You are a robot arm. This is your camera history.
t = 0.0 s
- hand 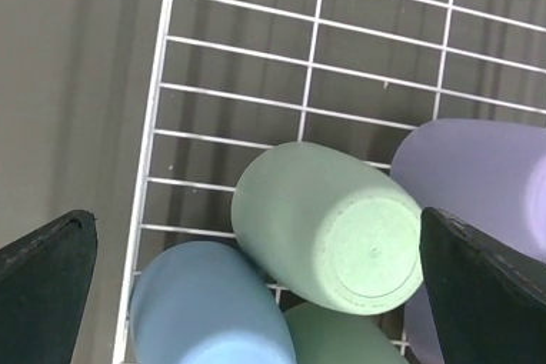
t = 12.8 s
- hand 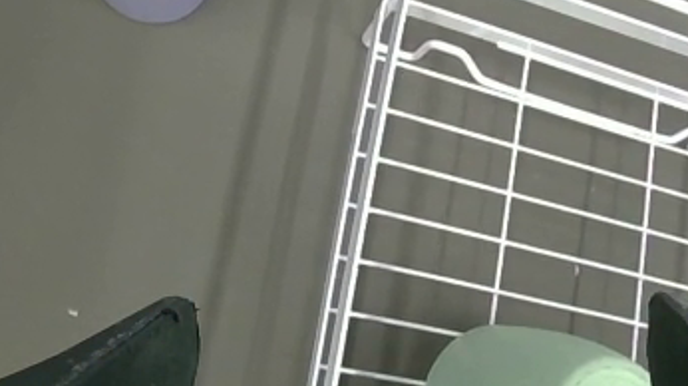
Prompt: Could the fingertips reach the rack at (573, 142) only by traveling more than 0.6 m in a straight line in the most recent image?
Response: no

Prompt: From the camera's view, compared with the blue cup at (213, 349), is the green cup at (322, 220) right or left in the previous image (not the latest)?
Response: right

